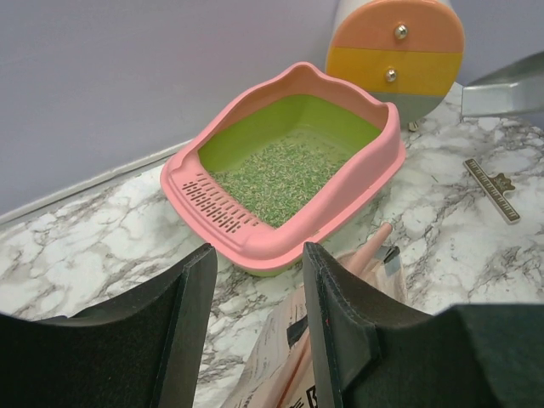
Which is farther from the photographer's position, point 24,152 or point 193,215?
point 24,152

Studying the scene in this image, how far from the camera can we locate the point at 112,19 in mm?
493

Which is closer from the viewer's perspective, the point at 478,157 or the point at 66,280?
the point at 66,280

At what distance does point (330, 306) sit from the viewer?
84mm

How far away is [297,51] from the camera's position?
0.706 meters

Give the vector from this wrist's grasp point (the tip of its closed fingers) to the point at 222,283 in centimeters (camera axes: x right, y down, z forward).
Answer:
(-7.2, 9.3, 34.7)

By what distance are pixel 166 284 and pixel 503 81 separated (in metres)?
0.555

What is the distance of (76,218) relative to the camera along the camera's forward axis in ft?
1.919

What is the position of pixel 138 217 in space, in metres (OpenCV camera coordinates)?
(-0.238, 0.015, 0.581)

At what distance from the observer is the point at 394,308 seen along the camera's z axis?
0.246ft

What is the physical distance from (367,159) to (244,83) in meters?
0.358

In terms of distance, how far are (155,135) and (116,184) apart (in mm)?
122

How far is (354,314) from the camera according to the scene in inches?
2.76

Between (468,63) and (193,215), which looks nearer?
(193,215)

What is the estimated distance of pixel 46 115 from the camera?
53.3 centimetres

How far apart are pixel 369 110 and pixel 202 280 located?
50.8 cm

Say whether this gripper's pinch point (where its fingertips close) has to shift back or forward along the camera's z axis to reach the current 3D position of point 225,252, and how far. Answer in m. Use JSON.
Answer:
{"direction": "forward", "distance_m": 0.283}

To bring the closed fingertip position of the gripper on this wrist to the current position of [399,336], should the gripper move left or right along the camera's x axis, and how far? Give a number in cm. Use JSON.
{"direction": "right", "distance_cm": 2.3}

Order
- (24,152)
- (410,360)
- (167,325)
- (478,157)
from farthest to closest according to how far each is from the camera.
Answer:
1. (478,157)
2. (24,152)
3. (167,325)
4. (410,360)

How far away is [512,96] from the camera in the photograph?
45.8 cm

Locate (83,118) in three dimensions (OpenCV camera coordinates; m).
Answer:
(-0.329, -0.155, 0.568)

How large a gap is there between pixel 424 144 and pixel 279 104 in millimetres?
304

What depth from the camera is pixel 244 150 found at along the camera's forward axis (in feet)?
2.122

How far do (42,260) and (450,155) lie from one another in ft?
2.471

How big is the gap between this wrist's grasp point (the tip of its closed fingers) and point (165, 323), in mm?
75

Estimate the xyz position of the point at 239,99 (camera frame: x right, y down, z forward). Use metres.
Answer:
(-0.059, -0.178, 0.547)

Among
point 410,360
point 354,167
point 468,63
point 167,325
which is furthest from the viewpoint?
point 468,63
